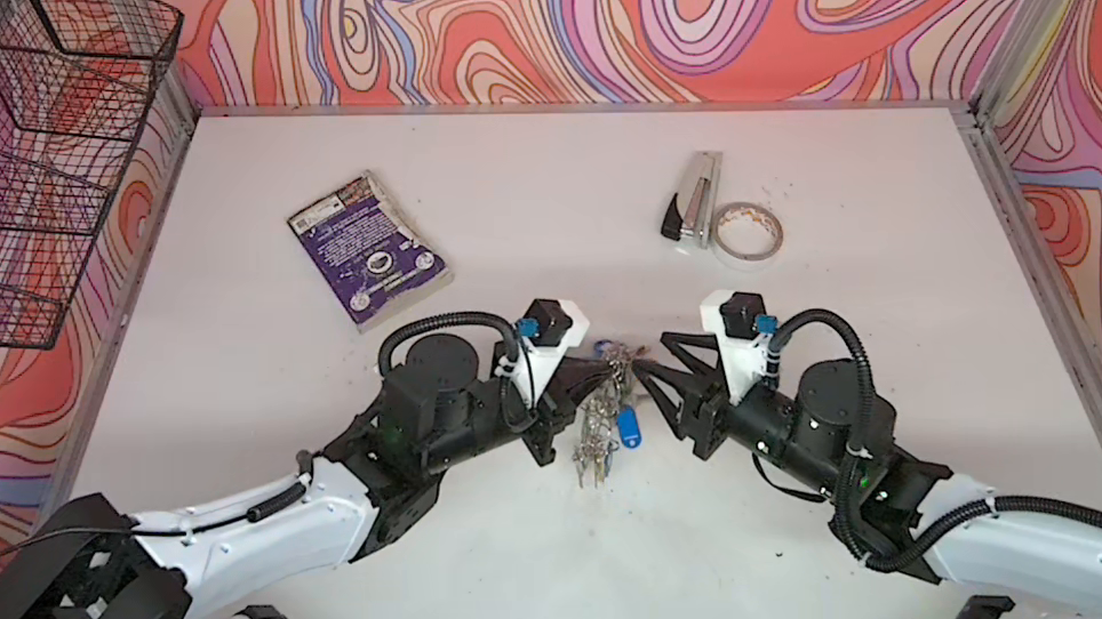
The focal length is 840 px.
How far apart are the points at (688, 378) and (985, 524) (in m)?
0.244
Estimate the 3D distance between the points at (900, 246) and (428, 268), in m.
0.608
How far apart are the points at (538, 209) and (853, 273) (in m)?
0.411
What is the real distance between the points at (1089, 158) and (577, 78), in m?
0.680
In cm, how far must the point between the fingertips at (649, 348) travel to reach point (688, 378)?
7.7
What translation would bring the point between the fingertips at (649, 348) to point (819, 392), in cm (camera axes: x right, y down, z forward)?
11.1, 0.3, -15.8
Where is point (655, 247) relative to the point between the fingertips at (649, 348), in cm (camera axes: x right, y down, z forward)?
4.0, -7.7, 29.2
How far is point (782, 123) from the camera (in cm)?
126.9
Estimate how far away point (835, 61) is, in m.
1.233
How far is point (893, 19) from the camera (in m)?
1.183
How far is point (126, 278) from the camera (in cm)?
109.7
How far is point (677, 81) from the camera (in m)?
1.259
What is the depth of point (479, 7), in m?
1.154
